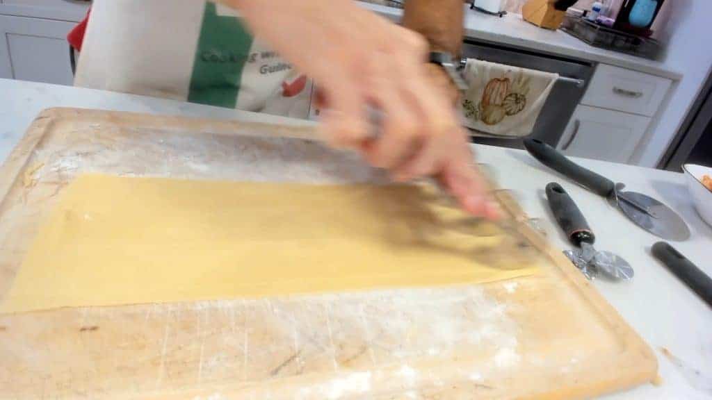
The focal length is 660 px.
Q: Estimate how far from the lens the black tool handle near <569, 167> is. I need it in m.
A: About 0.764 m
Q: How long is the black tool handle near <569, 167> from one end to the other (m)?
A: About 0.117 m
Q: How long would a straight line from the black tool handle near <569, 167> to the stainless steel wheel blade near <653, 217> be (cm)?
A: About 10.7 cm
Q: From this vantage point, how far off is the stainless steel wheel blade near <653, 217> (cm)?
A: About 74.1 cm
